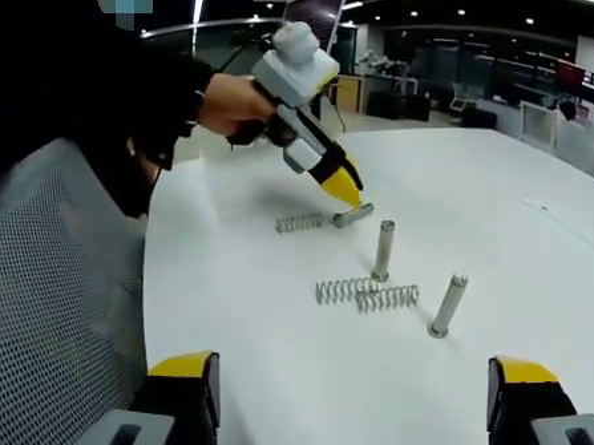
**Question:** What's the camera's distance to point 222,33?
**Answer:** The z-distance from the camera to point 222,33 is 439.3 cm.

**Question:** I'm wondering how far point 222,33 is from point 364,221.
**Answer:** Point 222,33 lies at a distance from point 364,221 of about 565.9 cm.

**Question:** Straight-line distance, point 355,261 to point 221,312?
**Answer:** The estimated distance from point 221,312 to point 355,261 is 13.6 cm.

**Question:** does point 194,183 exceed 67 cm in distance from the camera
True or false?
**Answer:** false

